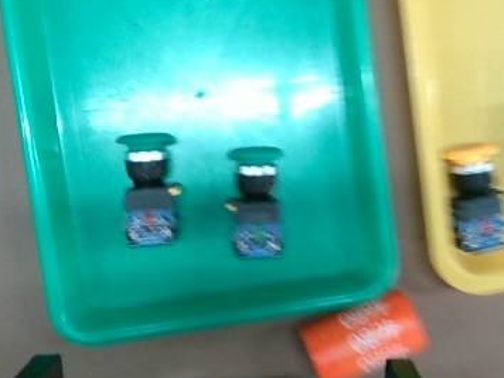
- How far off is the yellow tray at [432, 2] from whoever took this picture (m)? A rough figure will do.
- 0.41 m
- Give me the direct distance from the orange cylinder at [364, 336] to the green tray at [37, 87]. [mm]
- 292 mm
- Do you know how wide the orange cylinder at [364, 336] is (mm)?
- 44 mm
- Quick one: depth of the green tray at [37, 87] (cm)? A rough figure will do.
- 38 cm
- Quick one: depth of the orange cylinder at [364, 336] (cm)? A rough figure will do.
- 39 cm
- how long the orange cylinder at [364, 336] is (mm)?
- 84 mm
